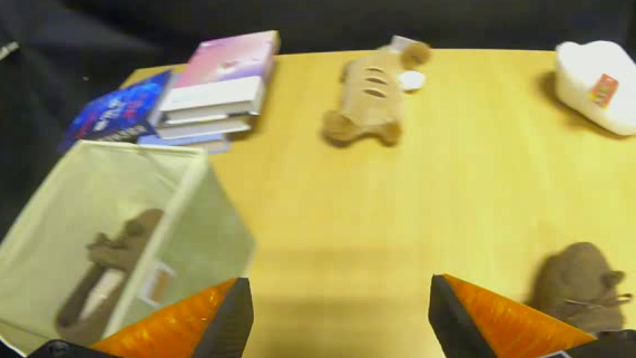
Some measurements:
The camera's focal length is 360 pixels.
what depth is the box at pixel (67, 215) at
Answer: 0.359 metres
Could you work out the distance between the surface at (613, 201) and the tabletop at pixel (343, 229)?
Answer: 0.370 metres
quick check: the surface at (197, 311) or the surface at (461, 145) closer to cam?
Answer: the surface at (197, 311)
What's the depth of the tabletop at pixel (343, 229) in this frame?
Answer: 0.444 metres
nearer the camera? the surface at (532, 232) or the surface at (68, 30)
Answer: the surface at (532, 232)
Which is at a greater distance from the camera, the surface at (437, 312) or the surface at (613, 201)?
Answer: the surface at (613, 201)
